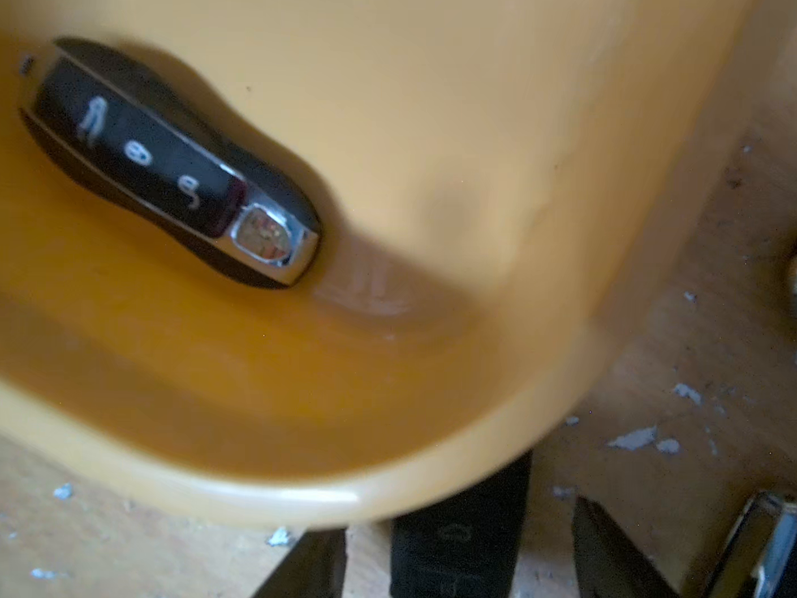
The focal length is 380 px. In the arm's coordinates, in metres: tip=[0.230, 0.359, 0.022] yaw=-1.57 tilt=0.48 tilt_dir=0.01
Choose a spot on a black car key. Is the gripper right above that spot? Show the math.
Black car key: at (457, 540)
Spot straight below the gripper: (453, 525)
Offset right in the image ≈ 0.001 m
Offset up in the image ≈ -0.003 m
Image right, in the arm's axes = (cos(yaw), sin(yaw)) = (cos(-1.57), sin(-1.57)) = (0.001, -1.000)
Image up, in the arm's axes = (-sin(yaw), cos(yaw)) = (1.000, 0.001)
Move = offset right * image right + offset up * image up = 0.001 * (0.001, -1.000) + (-0.003) * (1.000, 0.001) = (-0.003, -0.001) m
Goal = tip + move = (0.230, 0.359) + (-0.003, -0.001) = (0.227, 0.358) m
Distance to move = sqrt((-0.003)^2 + (-0.001)^2) = 0.003 m
Lined up (within 0.02 m)? 0.003 < 0.02, so yes
